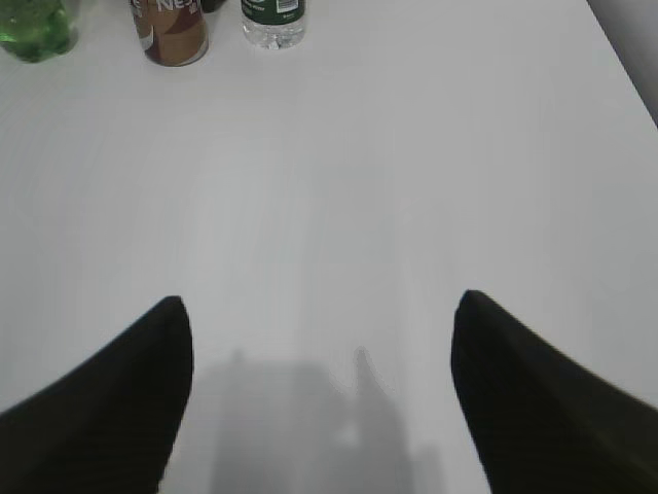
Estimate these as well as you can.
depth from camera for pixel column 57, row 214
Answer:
About 0.283 m from the camera.
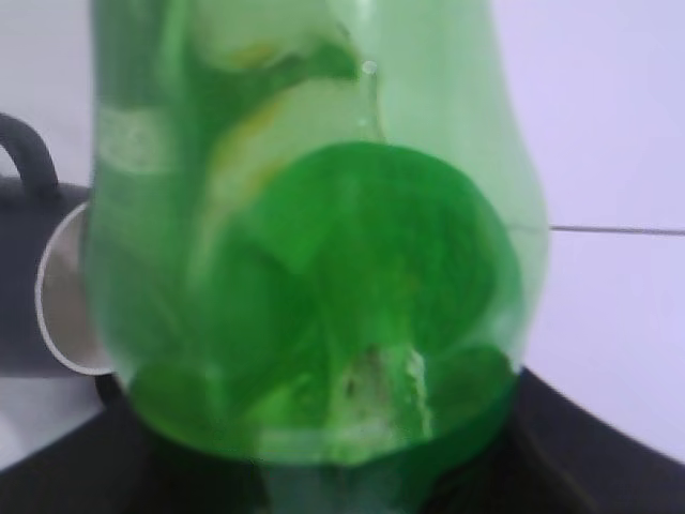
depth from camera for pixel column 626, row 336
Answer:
About 0.363 m from the camera.
